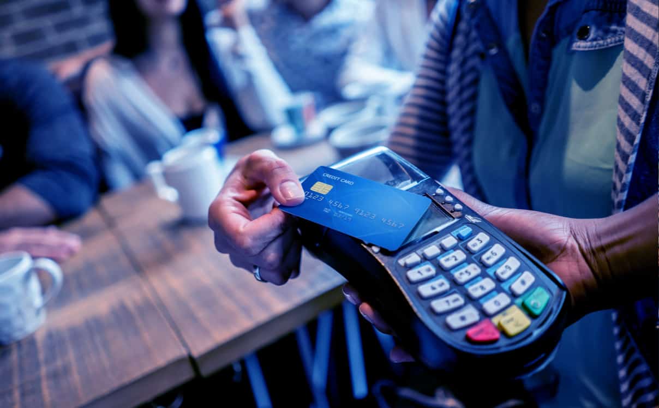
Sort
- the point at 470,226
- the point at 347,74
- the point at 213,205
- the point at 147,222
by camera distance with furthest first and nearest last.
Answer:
the point at 347,74, the point at 147,222, the point at 213,205, the point at 470,226

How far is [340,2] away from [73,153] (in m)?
0.96

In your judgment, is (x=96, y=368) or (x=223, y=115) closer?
(x=96, y=368)

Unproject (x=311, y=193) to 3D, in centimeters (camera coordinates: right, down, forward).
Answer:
(-2, -1, 37)

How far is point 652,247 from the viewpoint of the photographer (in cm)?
31

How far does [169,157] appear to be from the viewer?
80cm

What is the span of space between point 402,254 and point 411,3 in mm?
1153

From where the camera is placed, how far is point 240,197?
17.8 inches

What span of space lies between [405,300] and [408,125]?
1.18ft

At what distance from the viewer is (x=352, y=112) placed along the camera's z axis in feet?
2.96

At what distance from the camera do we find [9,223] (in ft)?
2.69

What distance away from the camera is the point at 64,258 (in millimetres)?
722

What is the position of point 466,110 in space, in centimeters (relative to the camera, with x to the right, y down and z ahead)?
(17, -12, 54)

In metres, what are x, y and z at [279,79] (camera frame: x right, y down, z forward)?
(-0.15, -0.38, 1.29)

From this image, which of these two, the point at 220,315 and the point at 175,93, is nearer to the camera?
the point at 220,315

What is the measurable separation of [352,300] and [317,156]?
21.9 inches

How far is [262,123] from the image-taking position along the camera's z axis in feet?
3.71

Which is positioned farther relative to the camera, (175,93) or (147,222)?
(175,93)

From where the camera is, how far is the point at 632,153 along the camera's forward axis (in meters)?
0.36

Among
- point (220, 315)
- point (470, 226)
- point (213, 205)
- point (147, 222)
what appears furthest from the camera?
point (147, 222)

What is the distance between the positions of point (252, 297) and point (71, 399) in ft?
0.70

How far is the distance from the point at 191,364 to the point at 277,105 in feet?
2.56

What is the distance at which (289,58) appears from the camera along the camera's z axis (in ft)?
4.66
